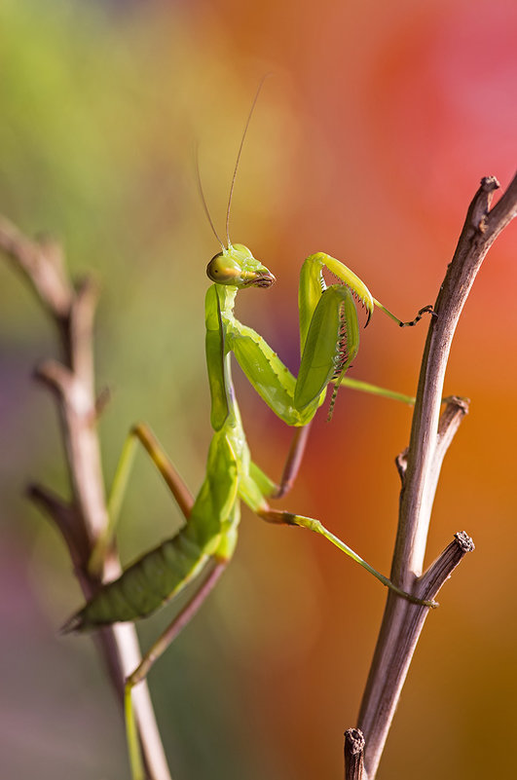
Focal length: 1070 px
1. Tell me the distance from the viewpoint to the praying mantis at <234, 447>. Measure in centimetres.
around 10.5 cm
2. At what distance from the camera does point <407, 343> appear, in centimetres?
around 14.8 cm
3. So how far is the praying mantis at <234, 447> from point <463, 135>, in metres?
around 0.062 m
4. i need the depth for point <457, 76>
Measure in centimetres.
around 14.1 cm
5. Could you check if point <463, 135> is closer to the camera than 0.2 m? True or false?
true
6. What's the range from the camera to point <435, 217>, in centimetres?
around 14.8 cm
